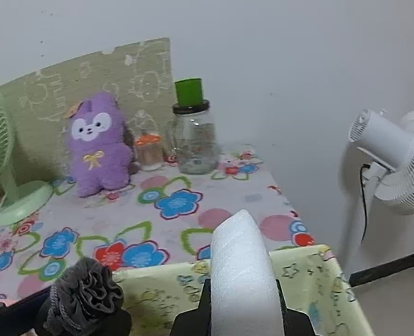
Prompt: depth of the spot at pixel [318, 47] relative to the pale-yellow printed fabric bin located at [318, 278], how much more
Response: 428 mm

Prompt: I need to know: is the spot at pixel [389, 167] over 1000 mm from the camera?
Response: nope

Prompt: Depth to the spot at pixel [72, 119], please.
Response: 591 mm

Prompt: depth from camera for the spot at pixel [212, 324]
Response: 77 mm

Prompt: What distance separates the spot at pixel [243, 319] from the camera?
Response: 70 mm

